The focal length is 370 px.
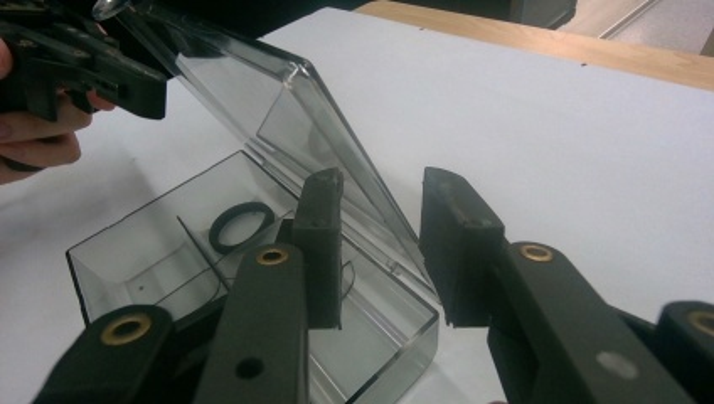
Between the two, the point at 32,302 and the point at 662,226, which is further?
the point at 32,302

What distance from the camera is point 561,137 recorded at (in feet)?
0.91

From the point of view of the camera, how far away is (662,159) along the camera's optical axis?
0.25 m

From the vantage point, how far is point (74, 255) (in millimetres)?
213

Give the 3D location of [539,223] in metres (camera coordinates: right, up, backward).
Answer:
(0.114, -0.012, -0.226)

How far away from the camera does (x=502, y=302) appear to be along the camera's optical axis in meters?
0.07

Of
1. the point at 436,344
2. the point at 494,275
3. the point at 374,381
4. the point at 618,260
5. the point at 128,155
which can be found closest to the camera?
the point at 494,275

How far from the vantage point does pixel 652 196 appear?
227 mm

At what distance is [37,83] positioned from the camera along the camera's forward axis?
0.670ft

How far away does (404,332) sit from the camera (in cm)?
19.1

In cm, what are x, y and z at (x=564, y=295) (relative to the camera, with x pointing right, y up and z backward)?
(3.5, -1.6, -6.1)

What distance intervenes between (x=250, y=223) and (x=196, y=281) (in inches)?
2.11

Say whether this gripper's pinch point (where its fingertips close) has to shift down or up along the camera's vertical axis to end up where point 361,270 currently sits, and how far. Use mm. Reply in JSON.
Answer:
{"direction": "down", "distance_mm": 28}

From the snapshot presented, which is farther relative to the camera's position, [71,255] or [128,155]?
[128,155]

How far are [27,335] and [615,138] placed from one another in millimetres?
423

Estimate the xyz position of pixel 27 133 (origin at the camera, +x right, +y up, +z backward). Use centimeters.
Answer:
(-21.4, 4.5, -23.7)

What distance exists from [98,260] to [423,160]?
230 millimetres

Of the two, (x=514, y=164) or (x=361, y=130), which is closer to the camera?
(x=514, y=164)

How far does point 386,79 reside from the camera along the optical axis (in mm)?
380

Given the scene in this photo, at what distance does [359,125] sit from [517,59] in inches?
7.12

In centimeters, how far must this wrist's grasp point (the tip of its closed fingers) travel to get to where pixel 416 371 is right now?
8.9

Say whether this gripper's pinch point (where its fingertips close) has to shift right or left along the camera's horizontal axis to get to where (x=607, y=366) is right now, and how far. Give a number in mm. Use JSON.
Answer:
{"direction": "right", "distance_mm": 24}

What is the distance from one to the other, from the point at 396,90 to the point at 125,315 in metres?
0.34

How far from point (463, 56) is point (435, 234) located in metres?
0.36

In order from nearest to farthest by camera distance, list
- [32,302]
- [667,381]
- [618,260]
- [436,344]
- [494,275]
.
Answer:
[667,381]
[494,275]
[436,344]
[618,260]
[32,302]

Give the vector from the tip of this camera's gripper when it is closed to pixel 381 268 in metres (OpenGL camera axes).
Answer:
(0.003, -0.022, -0.059)

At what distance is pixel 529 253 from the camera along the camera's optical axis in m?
0.07
